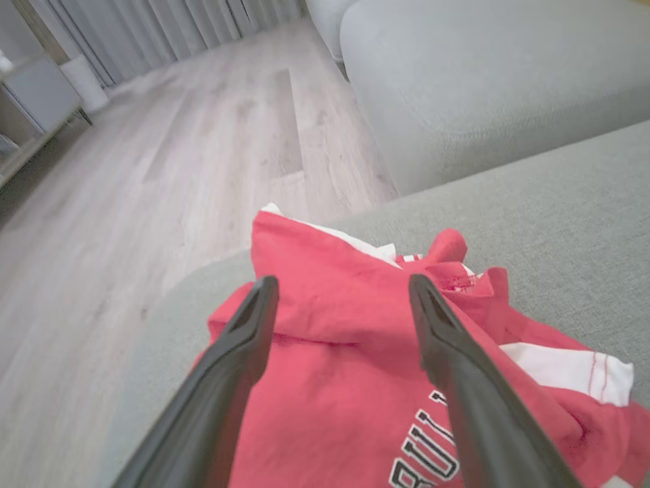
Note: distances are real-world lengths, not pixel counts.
- Distance (the spot at pixel column 42, row 272, the spot at pixel column 219, row 70): 183.1 cm.
- distance camera to the spot at pixel column 71, row 251: 124.3 cm.
- the spot at pixel column 579, row 25 camera depth: 56.5 cm.
- camera proximity the spot at pixel column 627, row 270 vs the spot at pixel column 42, row 272: The spot at pixel column 627, row 270.
- straight-line distance the spot at pixel column 579, row 25 to the spot at pixel column 456, row 241: 62.8 cm.
- viewer distance to the spot at pixel column 456, row 241: 23.1 cm.
- camera depth of the spot at pixel column 283, row 317: 15.3 cm.
